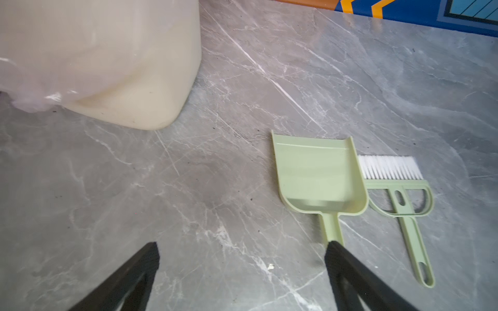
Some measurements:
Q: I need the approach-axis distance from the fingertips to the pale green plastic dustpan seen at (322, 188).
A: 14.1 cm
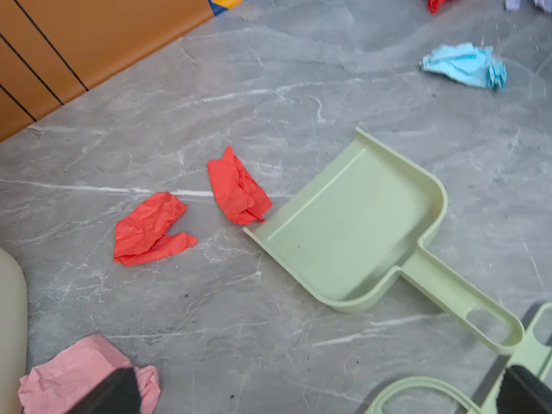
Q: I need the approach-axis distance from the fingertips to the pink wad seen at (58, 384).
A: 10.4 cm
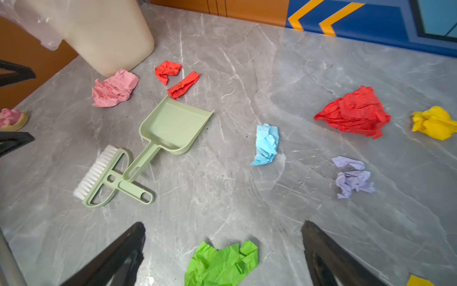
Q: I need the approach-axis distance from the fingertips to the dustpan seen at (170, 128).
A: 25.5 cm
